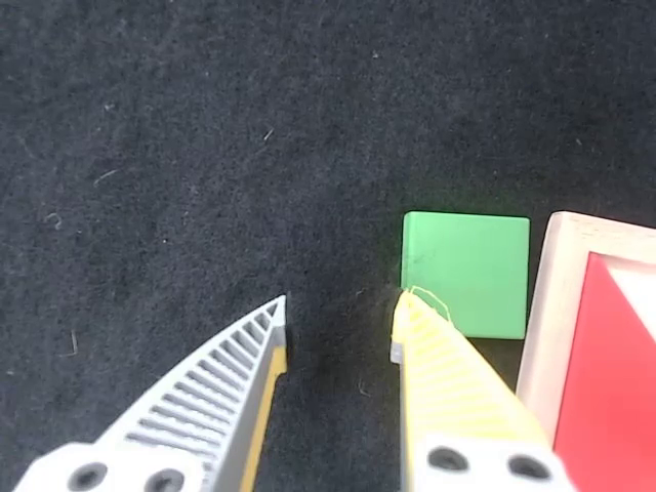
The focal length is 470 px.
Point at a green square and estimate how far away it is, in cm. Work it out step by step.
Position in the image: (465, 271)
Edge pixels: (401, 272), (528, 277)
Size in the image = √((528 - 401)² + (277 - 272)²) = 127 px
Real size ≈ 3.5 cm
Distance = focal length · real size / size in the image = 470 · 3.5 / 127 = 13.0 cm
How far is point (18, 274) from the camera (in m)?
0.135
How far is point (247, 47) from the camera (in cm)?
13.9
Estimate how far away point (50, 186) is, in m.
0.137
